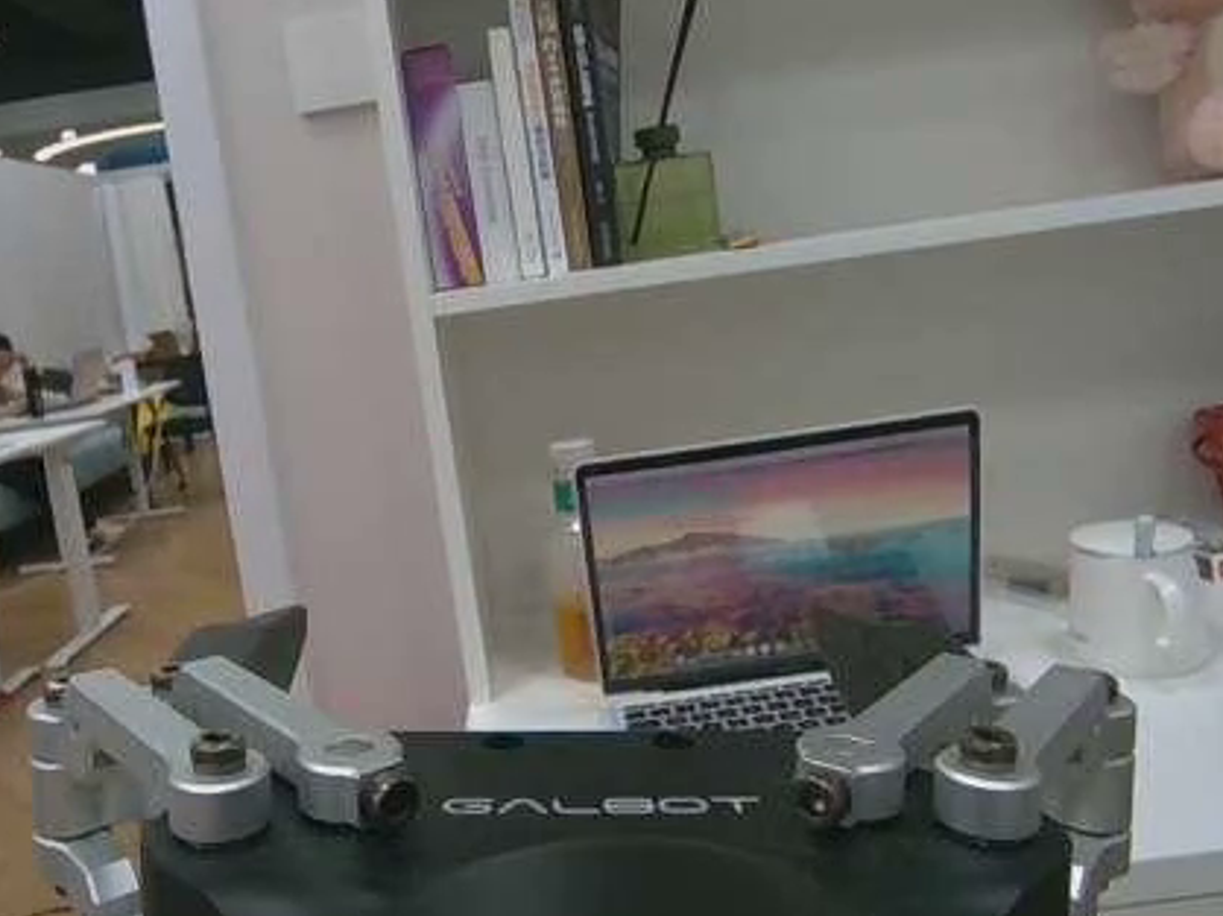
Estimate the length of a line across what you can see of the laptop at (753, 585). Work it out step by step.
True size ≈ 29.4 cm
Opposite edges: (593, 608), (978, 555)
Size in the image = √((978 - 593)² + (608 - 555)²) = 389 px
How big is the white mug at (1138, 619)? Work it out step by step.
True size ≈ 11.5 cm
Opposite edges: (1130, 522), (1144, 677)
Size in the image = √((1144 - 1130)² + (677 - 522)²) = 156 px
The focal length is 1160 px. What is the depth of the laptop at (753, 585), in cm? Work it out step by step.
Distance from the camera = focal length × true size / size in the image = 1160 × 29.4 / 389 = 87.7 cm
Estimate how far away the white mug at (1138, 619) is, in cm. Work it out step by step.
Distance from the camera = focal length × true size / size in the image = 1160 × 11.5 / 156 = 85.5 cm
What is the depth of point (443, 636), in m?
1.207
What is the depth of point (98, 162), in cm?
614.9
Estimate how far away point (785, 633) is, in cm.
88.8
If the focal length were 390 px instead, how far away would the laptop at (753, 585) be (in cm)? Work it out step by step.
Distance from the camera = focal length × true size / size in the image = 390 × 29.4 / 389 = 29.5 cm
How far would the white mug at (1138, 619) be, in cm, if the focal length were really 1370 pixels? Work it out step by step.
Distance from the camera = focal length × true size / size in the image = 1370 × 11.5 / 156 = 101.0 cm
